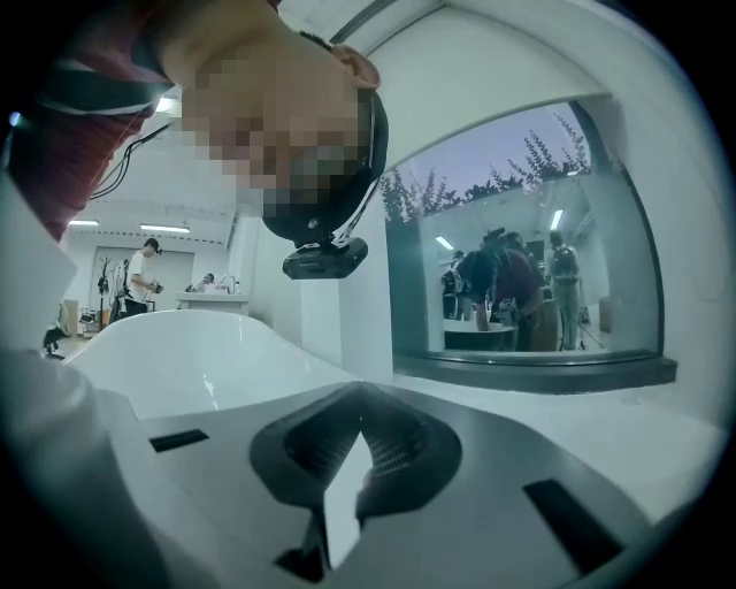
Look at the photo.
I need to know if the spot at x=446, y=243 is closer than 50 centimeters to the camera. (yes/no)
no
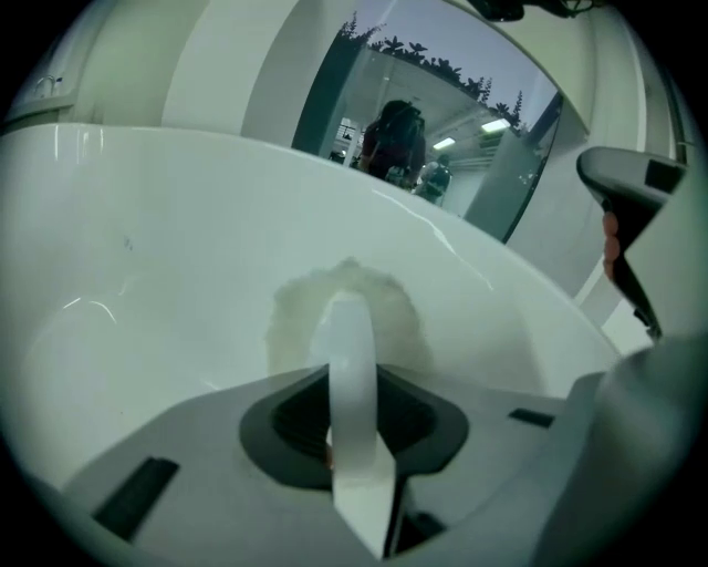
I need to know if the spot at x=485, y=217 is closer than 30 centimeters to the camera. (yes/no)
no
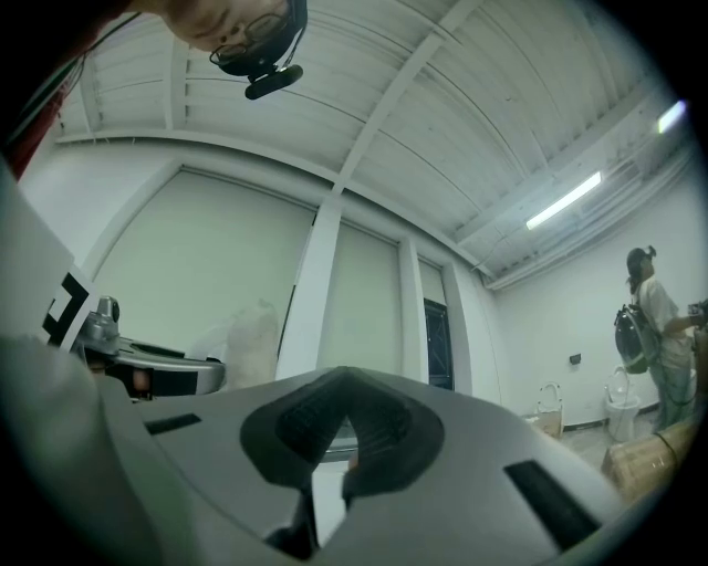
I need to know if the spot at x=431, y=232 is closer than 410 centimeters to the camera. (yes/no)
yes
